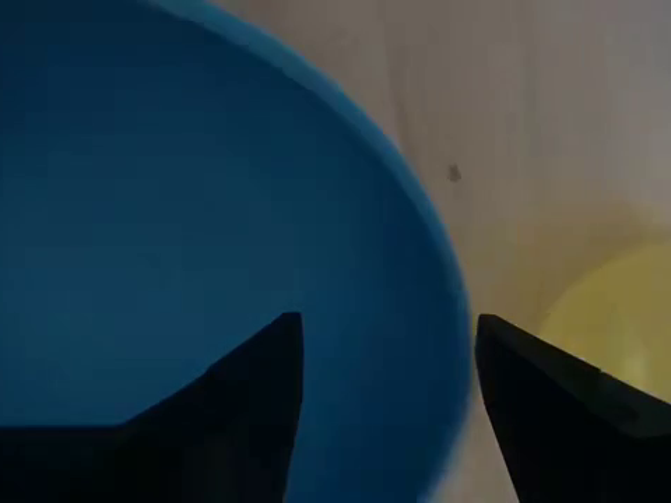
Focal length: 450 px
Q: please estimate depth for the yellow bowl at x=653, y=315
A: around 18.7 centimetres
Q: From where this photo was taken, how far away is the spot at x=255, y=150?
A: around 14.2 centimetres
Q: Where along the depth axis is the spot at x=169, y=341, counting from the camera?
A: around 15.9 centimetres
Q: How far does the spot at x=169, y=341 sit from the yellow bowl at x=653, y=315?
A: around 19.3 centimetres
Q: At what distance from the camera does the spot at x=323, y=478 appear?
A: around 18.1 centimetres
Q: what depth is the spot at x=59, y=384 at
A: around 15.8 centimetres
